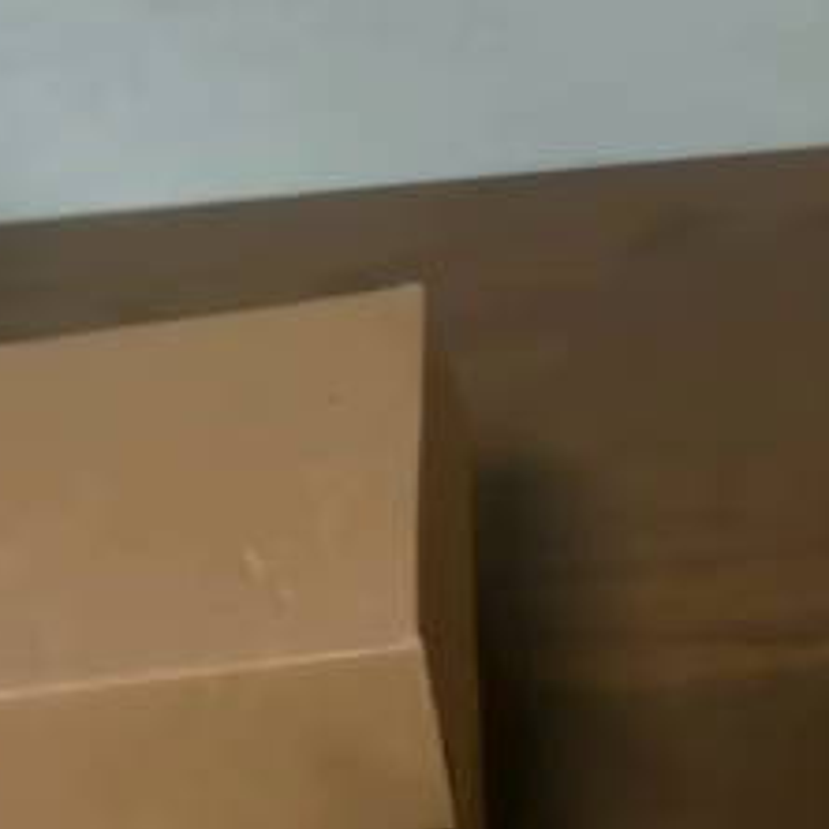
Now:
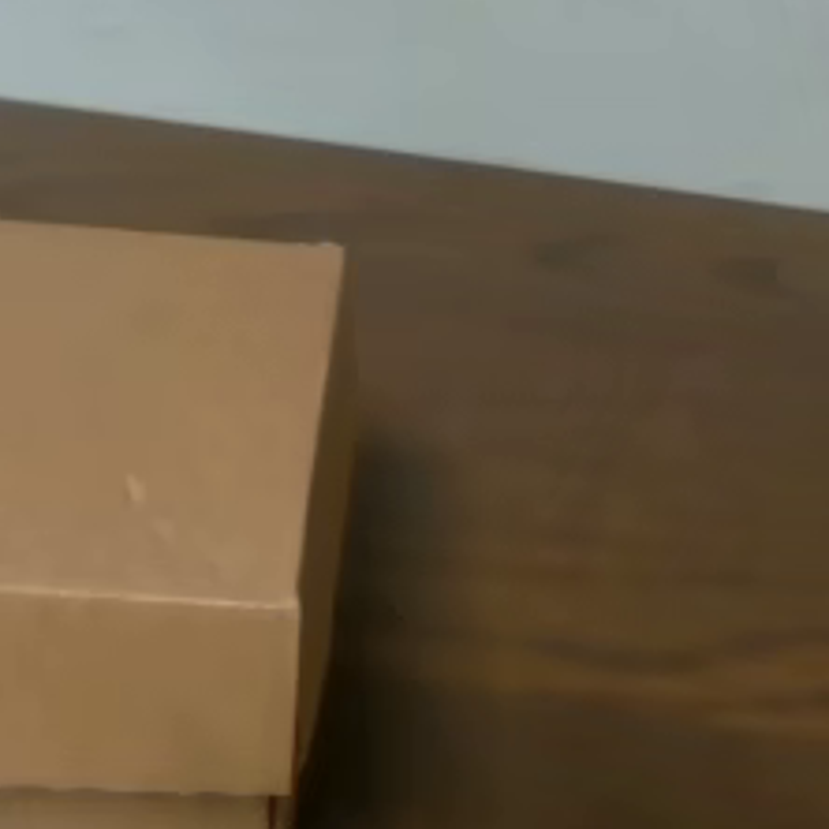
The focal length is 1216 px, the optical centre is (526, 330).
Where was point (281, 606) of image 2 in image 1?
[404, 646]
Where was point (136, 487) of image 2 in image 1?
[252, 558]
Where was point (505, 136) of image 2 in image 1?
[583, 137]
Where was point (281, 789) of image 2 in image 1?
[448, 823]
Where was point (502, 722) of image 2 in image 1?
[674, 717]
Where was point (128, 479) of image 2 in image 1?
[244, 552]
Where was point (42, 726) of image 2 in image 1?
[209, 801]
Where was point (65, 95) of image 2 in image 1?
[162, 195]
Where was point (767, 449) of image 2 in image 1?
out of view
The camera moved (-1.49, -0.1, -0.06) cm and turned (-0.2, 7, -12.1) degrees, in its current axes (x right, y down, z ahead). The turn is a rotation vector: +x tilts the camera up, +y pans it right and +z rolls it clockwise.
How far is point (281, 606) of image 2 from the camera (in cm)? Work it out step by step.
In image 1: (404, 646)
Lens distortion: small
Without the rotation = (404, 646) rotated by (0.2, -7, 12.1) degrees = (187, 600)
Shift in x = 187 − 281 = -94 px
Pixels from centre = 187 − 526 = -339 px
Depth = (focal length × move right − pixels from centre × move ahead) / shift = (1216 × (-1.49) − (-339) × (-0.06)) / (-94) = (-1811.84 − 20.34) / (-94) = -1832.18 / (-94) = 19.5 cm
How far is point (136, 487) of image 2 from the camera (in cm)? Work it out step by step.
In image 1: (252, 558)
Lens distortion: small
Without the rotation = (252, 558) rotated by (0.2, -7, 12.1) degrees = (48, 481)
Shift in x = 48 − 136 = -88 px
Pixels from centre = 48 − 526 = -478 px
Depth = (focal length × move right − pixels from centre × move ahead) / shift = (1216 × (-1.49) − (-478) × (-0.06)) / (-88) = (-1811.84 − 28.68) / (-88) = -1840.52 / (-88) = 20.9 cm
